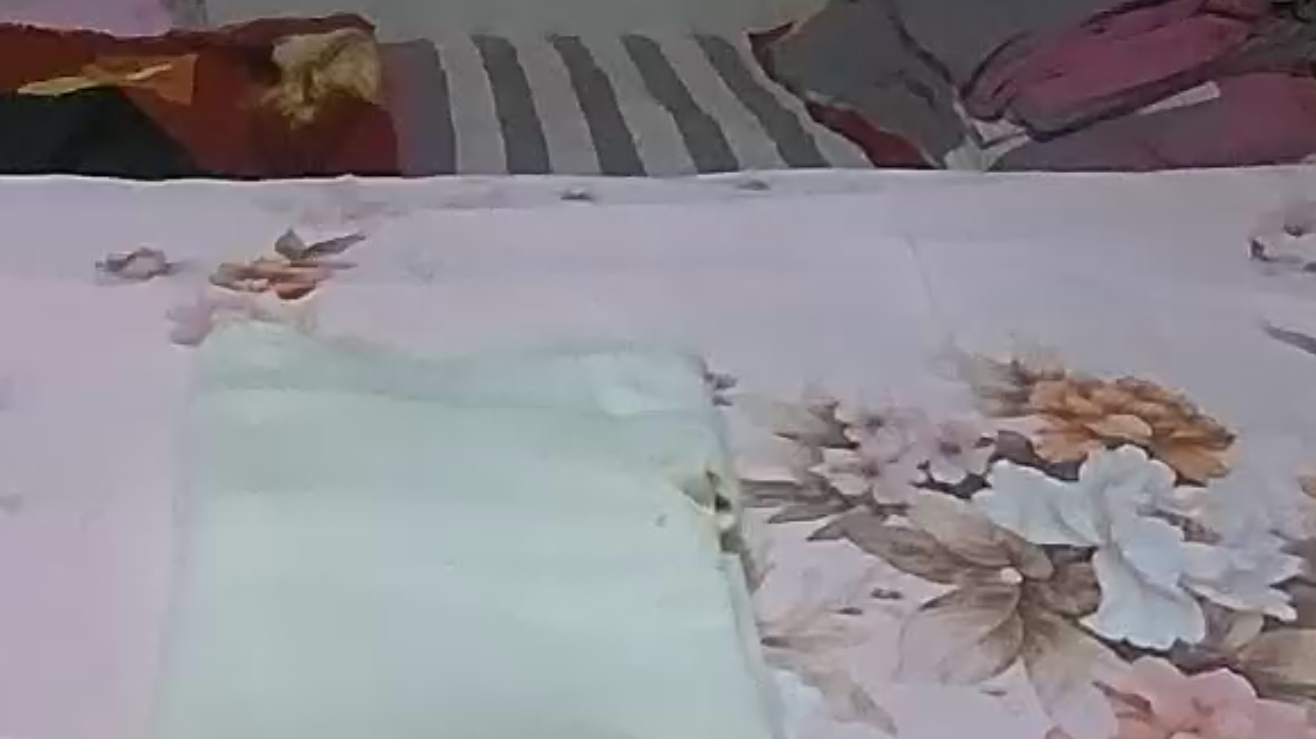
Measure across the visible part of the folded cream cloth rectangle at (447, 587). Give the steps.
True size ≈ 17.7 cm
Opposite edges: (169, 587), (752, 587)
Apparent size = 752 − 169 = 583 px
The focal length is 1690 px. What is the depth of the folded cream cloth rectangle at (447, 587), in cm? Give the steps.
Depth = focal length × true size ÷ apparent size = 1690 × 17.7 ÷ 583 = 51.3 cm
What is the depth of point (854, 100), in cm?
199.9
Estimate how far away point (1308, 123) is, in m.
1.741
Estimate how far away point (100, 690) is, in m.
0.497
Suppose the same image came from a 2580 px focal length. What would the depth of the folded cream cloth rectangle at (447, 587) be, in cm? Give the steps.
Depth = focal length × true size ÷ apparent size = 2580 × 17.7 ÷ 583 = 78.3 cm
